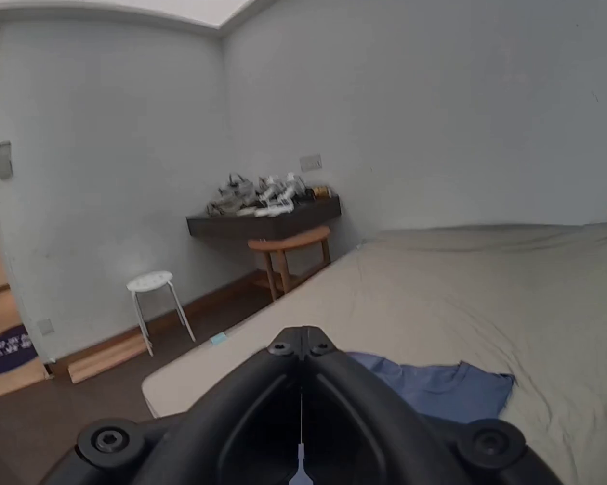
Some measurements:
Is the point at (451, 159) more in the foreground than the point at (135, 265)? yep
Check if the point at (527, 85) is closer to camera than the point at (417, 24). yep
Depth of the point at (310, 23) from the viewer? (Unit: centimetres) Round it. Reply in plain English. The camera's distance to the point at (310, 23) comes out to 147 cm.
For this image, is the camera closer to the point at (499, 208) or not, when compared with the point at (393, 190)? yep
